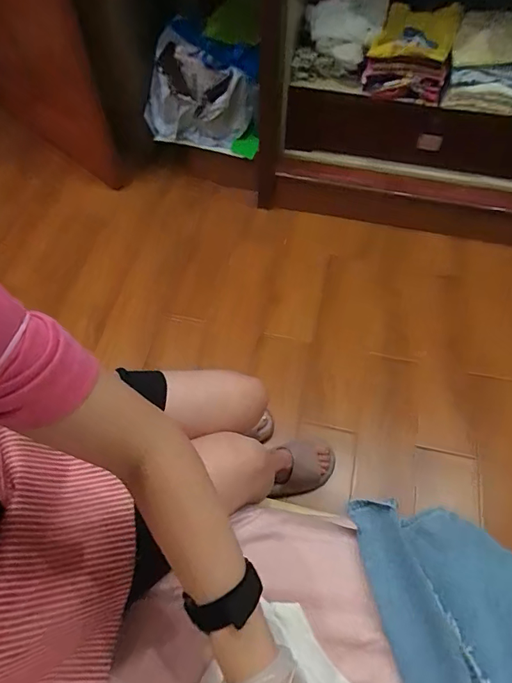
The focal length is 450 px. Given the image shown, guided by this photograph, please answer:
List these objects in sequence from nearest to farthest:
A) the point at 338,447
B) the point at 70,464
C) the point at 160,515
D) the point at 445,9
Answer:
the point at 160,515 < the point at 70,464 < the point at 338,447 < the point at 445,9

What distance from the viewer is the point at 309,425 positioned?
116.9 cm

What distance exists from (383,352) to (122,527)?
0.982 metres

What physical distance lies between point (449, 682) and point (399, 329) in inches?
38.71

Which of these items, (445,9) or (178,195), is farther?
(178,195)

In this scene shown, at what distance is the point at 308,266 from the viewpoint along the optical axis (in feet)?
4.796

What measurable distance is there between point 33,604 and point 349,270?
121.2 cm

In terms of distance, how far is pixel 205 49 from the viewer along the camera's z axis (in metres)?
1.298

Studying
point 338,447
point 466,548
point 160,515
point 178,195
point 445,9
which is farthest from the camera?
point 178,195

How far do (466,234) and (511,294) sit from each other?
0.766ft

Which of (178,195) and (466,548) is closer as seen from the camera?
(466,548)

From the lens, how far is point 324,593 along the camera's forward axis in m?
0.511

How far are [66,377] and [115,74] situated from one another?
4.777 feet

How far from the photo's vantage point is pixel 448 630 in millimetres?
475

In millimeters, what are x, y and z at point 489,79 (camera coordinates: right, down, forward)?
(596, -670, 1138)

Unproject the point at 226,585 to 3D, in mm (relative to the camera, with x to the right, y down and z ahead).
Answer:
(-24, 196, 357)

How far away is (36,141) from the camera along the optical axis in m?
1.635

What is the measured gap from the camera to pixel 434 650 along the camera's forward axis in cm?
47.3

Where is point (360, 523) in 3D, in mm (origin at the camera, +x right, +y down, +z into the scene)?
(129, 225, 549)

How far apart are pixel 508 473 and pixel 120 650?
107.5 cm

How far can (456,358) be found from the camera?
4.163 ft

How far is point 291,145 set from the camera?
1433 millimetres

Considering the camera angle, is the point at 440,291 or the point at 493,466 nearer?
the point at 493,466
